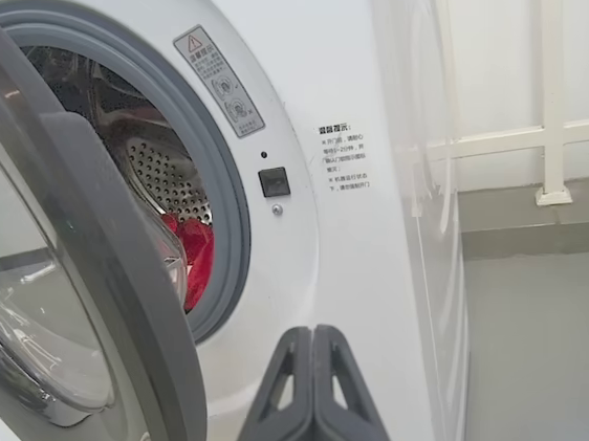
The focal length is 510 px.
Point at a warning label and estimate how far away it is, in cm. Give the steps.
Position in the image: (200, 52)
Edges: (187, 32), (254, 131)
Size in the image = √((254 - 187)² + (131 - 32)²) = 120 px
Actual size ≈ 7.9 cm
Distance = focal length × actual size / size in the image = 510 × 7.9 / 120 = 33.6 cm
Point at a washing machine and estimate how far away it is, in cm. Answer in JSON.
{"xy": [247, 108], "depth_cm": 35.4}
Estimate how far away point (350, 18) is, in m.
0.292
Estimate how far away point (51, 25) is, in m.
0.369
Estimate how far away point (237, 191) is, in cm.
39.2
